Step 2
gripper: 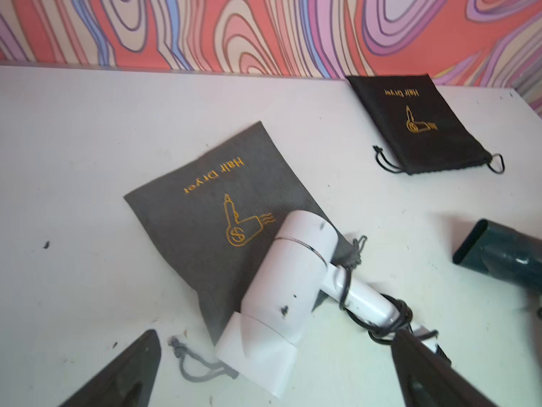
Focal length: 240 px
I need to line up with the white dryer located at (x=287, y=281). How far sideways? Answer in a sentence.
Measured left/right from the fingertips, the white dryer located at (x=287, y=281) sits 12 mm to the right.

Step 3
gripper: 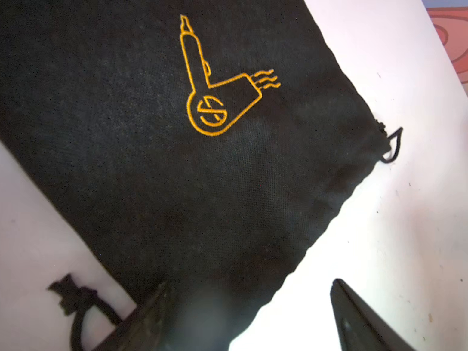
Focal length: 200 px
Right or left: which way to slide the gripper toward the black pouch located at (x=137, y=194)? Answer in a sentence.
The black pouch located at (x=137, y=194) is positioned to the gripper's left.

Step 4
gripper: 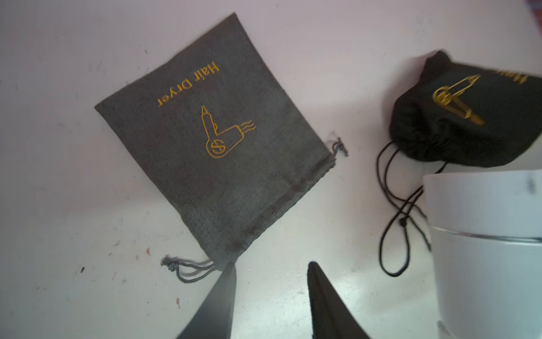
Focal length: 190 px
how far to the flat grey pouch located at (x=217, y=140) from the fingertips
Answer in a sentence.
Measured from the fingertips, the flat grey pouch located at (x=217, y=140) is 188 mm away.

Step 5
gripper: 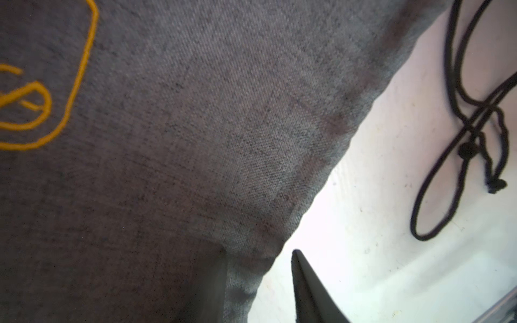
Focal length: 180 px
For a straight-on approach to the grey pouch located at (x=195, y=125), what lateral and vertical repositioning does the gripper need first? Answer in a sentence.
Centering the claw on the grey pouch located at (x=195, y=125) means moving it 27 mm to the left and 65 mm up.

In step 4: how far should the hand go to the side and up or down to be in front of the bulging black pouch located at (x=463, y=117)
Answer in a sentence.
Centering the claw on the bulging black pouch located at (x=463, y=117) means moving it 253 mm to the right and 29 mm up.

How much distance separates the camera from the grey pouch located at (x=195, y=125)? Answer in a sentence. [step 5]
The camera sees the grey pouch located at (x=195, y=125) at a depth of 78 mm.

